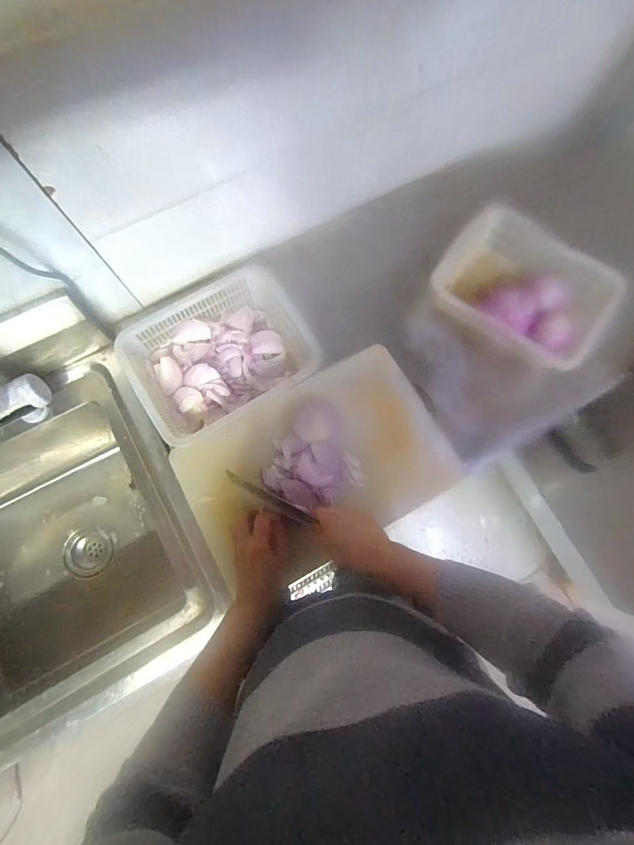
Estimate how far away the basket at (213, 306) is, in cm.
65.7
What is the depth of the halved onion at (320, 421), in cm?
62.7
